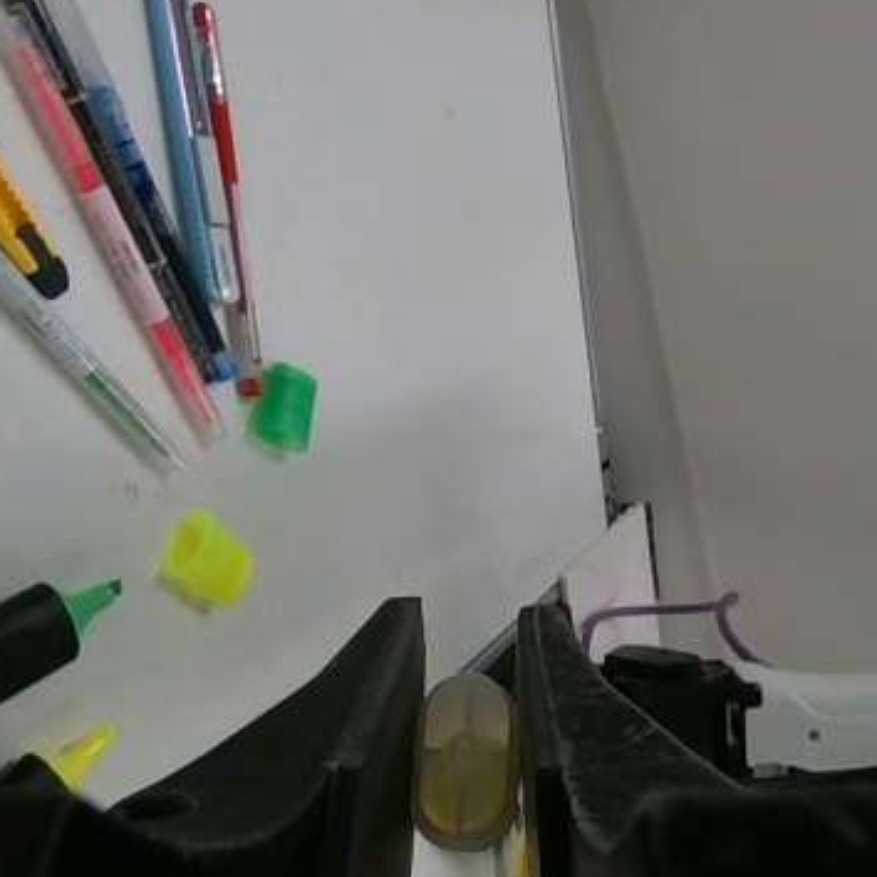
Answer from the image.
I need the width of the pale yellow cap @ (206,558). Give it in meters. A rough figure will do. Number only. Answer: 0.03
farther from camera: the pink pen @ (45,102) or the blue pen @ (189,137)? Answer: blue pen
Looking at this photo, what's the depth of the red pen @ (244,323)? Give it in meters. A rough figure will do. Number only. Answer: 0.39
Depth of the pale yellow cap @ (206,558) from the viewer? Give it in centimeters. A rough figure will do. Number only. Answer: 36
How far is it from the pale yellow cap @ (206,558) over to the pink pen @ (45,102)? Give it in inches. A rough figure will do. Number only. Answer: 6
